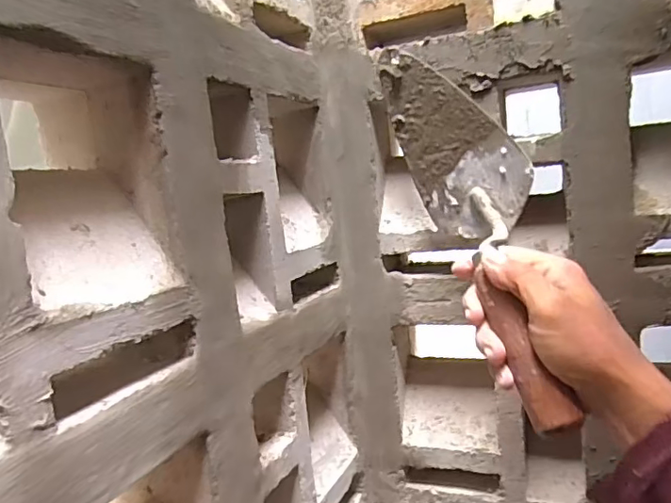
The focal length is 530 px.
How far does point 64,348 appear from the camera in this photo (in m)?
0.226

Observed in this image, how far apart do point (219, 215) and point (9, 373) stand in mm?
149

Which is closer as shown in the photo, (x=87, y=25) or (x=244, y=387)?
(x=87, y=25)

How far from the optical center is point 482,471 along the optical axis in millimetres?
484

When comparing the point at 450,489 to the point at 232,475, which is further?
the point at 450,489

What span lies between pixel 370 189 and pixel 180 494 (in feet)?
0.940

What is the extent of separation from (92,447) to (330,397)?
0.288 metres

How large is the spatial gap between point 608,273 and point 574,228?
0.044 m

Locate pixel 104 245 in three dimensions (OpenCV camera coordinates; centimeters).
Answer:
(-11.8, -0.3, 27.1)

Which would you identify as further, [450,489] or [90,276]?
[450,489]

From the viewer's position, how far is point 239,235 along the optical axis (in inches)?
14.96

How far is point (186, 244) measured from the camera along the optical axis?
0.297 metres

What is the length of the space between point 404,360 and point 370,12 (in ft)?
1.060

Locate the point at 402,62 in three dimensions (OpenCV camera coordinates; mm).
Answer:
(54, -151, 425)

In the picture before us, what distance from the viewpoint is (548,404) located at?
1.076 ft

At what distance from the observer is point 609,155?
40.9 cm

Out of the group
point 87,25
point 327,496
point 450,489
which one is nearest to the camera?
point 87,25

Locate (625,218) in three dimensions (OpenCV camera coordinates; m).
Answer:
(0.221, -0.026, 0.407)

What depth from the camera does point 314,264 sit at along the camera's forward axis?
442 mm

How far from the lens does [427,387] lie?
52.1cm

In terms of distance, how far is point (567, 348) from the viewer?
12.26 inches

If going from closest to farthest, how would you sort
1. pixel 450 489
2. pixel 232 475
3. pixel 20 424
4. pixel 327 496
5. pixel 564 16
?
pixel 20 424 → pixel 232 475 → pixel 564 16 → pixel 327 496 → pixel 450 489

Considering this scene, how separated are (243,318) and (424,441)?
0.247 metres
